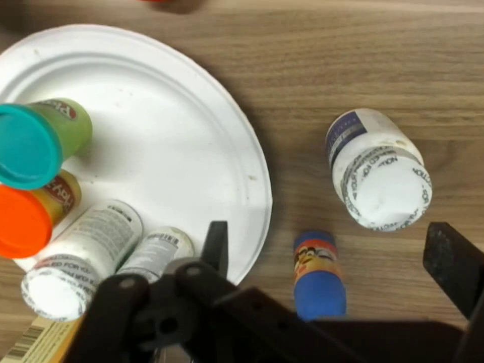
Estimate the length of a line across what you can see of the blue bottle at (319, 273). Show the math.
True span: about 2.9 cm
Edge pixels: (294, 277), (339, 271)
Apparent span = sqrt((339 - 294)^2 + (277 - 271)^2) = 45 px
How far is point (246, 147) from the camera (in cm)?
23.7
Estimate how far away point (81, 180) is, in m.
0.278
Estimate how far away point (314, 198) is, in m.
0.270
